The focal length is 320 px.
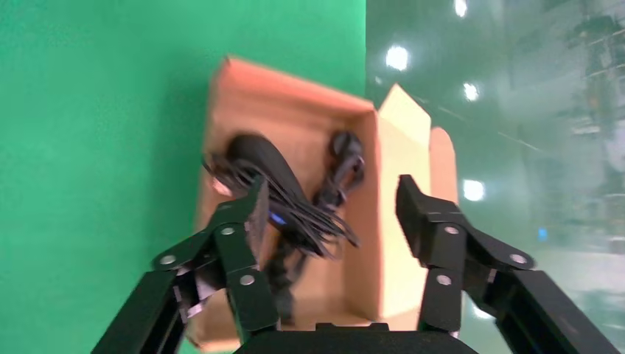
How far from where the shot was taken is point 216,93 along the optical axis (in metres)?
0.299

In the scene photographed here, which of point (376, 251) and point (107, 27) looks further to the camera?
point (376, 251)

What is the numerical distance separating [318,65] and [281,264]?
9.37 inches

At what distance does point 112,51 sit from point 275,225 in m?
0.203

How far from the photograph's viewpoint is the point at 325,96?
32.0 cm

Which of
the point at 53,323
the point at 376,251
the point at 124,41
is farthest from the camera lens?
the point at 376,251

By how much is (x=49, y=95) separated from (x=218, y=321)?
213mm

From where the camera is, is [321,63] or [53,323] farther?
[321,63]

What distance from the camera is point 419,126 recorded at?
476mm

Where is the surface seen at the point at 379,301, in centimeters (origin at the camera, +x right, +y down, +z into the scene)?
(6.7, 12.4, 32.9)

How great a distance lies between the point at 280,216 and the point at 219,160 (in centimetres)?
7.4

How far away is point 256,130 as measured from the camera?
0.323m

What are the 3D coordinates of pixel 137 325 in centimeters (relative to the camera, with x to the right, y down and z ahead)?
(-4.4, 3.6, 7.8)

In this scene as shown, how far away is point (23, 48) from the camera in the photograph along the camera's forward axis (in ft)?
0.764

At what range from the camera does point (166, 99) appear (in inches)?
11.18

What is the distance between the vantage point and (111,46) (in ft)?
0.872

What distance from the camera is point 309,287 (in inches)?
13.11
